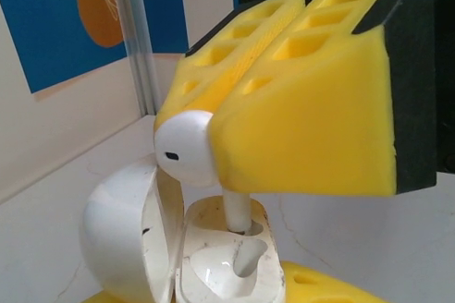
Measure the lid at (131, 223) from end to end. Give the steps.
Real span ≈ 2.9 cm
Endpoints: (120, 299), (142, 158)
Apparent span = √((142 - 120)² + (299 - 158)²) = 143 px
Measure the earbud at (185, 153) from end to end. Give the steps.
Real span ≈ 1.4 cm
Endpoints: (182, 113), (188, 184)
Apparent span = √((188 - 182)² + (184 - 113)²) = 71 px
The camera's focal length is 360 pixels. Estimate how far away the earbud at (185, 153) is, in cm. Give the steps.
Depth = focal length · real span / apparent span = 360 · 1.4 / 71 = 7.1 cm
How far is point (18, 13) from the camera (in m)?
0.568
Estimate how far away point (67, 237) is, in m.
0.457
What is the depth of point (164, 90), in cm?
84.4
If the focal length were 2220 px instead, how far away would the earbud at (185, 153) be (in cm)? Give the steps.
Depth = focal length · real span / apparent span = 2220 · 1.4 / 71 = 43.8 cm
